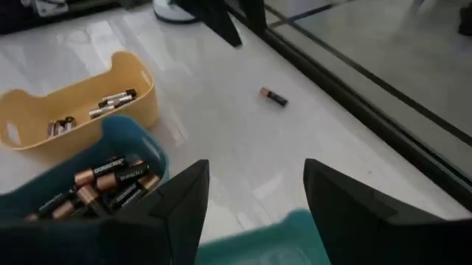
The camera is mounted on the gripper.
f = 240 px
What lateral offset separates the green tray at pixel (280, 239) from the gripper's fingertips?
That's 3.1 cm to the right.

Estimate how far the dark teal tray at pixel (122, 140) sits to the left or right of the gripper tips.
Around 13.0 cm to the left.

For alignment with the orange tray at pixel (111, 99), is a rightward move of the end effector required?
no

In the direction the gripper is pointing, how far off is the dark teal tray at pixel (122, 140)?
13.9 cm in the pointing direction.

Along the gripper's forward direction, how far do the fingertips have left to the orange tray at pixel (111, 99)?
21.4 cm.

